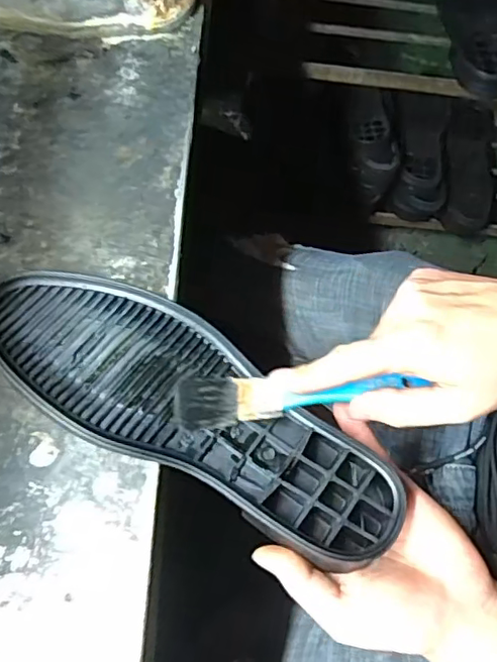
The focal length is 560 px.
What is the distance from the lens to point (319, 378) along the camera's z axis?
332 mm

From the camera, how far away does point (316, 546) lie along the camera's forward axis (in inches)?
12.77

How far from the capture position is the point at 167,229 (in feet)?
1.32

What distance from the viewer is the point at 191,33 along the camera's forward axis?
1.492 ft

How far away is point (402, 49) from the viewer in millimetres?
759

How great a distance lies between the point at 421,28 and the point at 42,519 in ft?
2.54

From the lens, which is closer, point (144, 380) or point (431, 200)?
point (144, 380)

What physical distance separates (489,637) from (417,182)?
0.81 m

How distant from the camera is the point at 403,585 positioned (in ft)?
1.06

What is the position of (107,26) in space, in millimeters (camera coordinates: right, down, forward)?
(-103, -230, 442)

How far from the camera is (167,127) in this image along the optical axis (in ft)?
1.40

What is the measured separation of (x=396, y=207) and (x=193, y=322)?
775 mm

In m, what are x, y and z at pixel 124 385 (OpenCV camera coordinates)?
(-0.074, 0.034, 0.360)

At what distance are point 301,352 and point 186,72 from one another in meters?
0.28

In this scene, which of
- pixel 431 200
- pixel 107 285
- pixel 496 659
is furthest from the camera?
pixel 431 200

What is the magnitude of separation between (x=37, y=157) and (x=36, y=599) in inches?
11.41

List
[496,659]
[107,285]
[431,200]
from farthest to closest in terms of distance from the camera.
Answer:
[431,200] > [107,285] > [496,659]

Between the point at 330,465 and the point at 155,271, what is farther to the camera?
the point at 155,271

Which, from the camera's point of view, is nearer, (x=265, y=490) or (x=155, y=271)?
(x=265, y=490)

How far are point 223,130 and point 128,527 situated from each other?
3.721ft

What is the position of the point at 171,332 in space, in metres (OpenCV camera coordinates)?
(-0.047, 0.001, 0.374)

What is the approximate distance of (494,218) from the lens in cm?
112.2

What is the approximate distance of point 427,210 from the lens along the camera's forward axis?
39.02 inches
